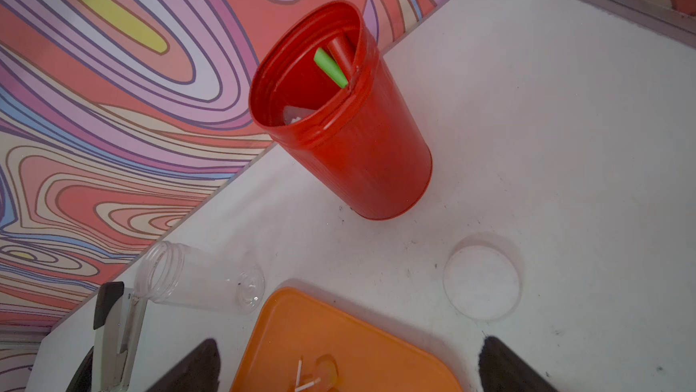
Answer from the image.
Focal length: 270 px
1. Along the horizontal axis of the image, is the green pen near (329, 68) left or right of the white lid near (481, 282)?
left
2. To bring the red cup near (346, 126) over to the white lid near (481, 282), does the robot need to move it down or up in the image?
down
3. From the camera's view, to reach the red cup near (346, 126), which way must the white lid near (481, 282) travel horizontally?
left
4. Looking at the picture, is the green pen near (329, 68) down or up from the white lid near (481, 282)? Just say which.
up
